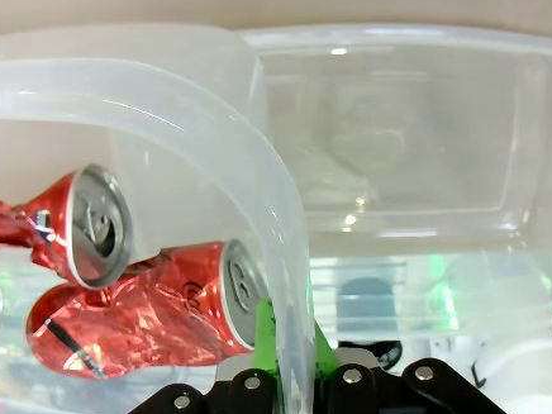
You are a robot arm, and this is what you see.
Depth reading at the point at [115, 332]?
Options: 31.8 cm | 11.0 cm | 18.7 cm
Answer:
18.7 cm
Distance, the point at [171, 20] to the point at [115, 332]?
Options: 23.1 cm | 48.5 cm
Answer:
23.1 cm
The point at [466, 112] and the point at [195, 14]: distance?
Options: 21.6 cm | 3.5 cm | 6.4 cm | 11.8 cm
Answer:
21.6 cm
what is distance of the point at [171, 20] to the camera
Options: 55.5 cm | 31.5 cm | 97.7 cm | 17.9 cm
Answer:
31.5 cm
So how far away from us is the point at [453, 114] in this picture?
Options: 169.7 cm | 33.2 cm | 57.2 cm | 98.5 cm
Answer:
33.2 cm
